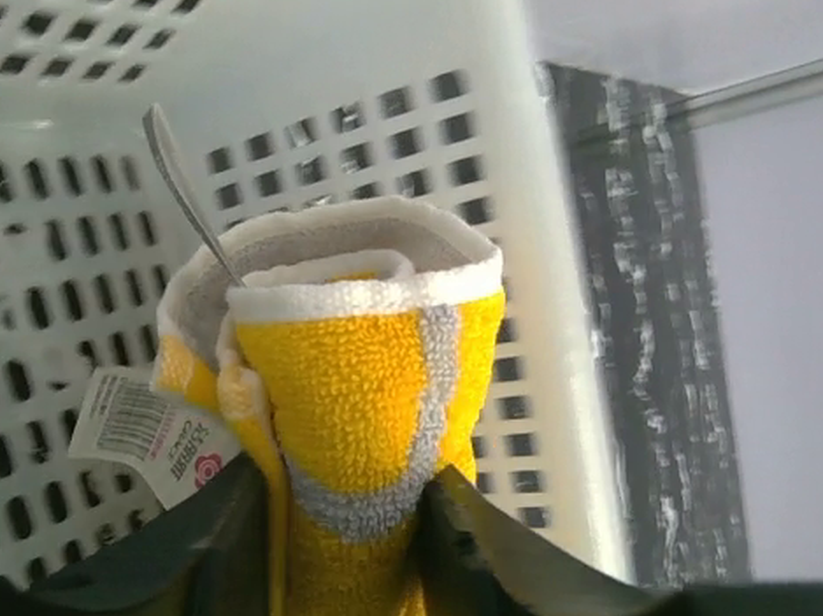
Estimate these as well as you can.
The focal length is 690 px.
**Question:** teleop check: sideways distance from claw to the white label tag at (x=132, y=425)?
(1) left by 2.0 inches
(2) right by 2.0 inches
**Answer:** 1

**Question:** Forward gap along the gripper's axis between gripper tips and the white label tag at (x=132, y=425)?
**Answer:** 0.6 inches.

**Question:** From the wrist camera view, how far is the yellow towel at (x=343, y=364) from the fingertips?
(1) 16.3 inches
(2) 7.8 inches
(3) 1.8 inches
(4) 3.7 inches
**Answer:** 3

